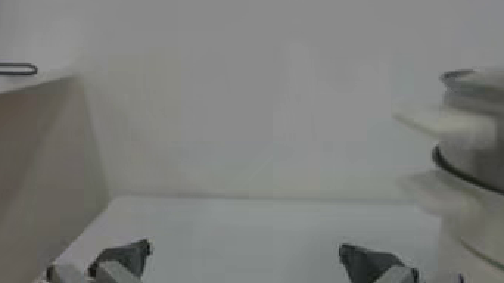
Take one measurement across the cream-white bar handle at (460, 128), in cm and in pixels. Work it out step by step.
Physical size ≈ 8.5 cm
Endpoints: (395, 114), (496, 137)
Size in the image = √((496 - 395)² + (137 - 114)²) = 104 px
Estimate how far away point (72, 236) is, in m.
0.816
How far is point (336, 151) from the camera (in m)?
0.730
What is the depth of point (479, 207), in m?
0.369
